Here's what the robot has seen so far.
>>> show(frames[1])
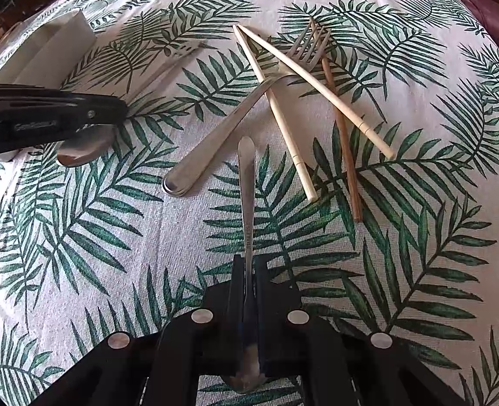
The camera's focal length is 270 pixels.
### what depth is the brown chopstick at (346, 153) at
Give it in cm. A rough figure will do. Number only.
15

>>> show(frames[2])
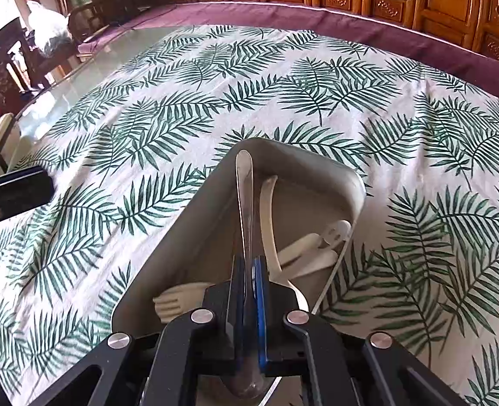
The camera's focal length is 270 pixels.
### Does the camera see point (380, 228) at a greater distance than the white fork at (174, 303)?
yes

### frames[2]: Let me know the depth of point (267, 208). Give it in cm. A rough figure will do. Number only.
24

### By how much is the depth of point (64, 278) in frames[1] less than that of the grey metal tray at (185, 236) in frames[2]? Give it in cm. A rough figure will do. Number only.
7

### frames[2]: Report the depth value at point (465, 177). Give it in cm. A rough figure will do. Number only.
24

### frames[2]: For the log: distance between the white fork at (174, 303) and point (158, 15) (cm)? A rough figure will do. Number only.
146

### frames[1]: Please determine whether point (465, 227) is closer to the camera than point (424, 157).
yes

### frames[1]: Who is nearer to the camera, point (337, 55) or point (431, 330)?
point (431, 330)

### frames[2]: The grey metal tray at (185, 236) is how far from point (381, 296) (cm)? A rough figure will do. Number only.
17

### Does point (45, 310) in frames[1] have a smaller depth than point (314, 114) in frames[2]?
yes

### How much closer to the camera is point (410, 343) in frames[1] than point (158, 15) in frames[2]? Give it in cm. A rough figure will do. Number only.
99

